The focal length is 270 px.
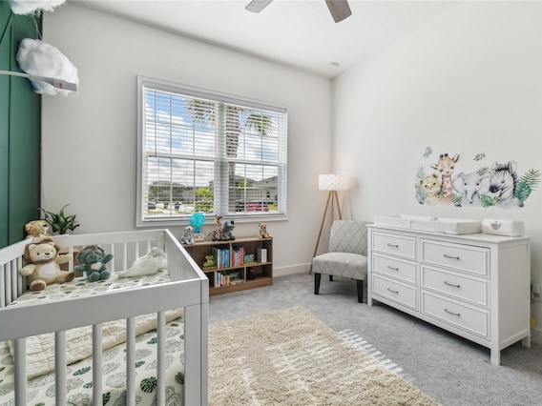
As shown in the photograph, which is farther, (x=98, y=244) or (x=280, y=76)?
(x=280, y=76)

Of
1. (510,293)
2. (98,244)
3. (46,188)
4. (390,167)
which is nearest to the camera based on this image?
(510,293)

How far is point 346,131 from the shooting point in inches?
141

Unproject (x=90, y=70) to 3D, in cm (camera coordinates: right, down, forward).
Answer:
(-168, -124, 257)

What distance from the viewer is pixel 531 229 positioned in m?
1.87

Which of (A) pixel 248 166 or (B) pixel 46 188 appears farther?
(A) pixel 248 166

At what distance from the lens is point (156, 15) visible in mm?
2626

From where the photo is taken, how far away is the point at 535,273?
73.3 inches

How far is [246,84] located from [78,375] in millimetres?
3115

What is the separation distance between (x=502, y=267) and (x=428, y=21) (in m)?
2.36

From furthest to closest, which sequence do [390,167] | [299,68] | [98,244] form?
[299,68] > [390,167] > [98,244]

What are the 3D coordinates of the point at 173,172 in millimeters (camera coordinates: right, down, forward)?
(-1053, -337, 2950)

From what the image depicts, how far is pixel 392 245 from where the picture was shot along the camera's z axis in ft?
7.55

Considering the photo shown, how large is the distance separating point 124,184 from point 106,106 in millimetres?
758

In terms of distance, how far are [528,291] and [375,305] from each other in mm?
1136

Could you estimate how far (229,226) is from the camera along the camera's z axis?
300 centimetres

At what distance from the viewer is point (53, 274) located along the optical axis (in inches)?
69.5

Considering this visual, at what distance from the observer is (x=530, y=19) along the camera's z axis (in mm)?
1872

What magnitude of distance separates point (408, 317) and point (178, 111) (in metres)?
3.03

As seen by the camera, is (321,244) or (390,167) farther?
(321,244)

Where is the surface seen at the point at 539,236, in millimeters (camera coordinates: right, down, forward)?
(1919, 241, 1837)

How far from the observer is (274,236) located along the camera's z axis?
345 centimetres

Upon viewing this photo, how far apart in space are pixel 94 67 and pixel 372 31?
275 centimetres
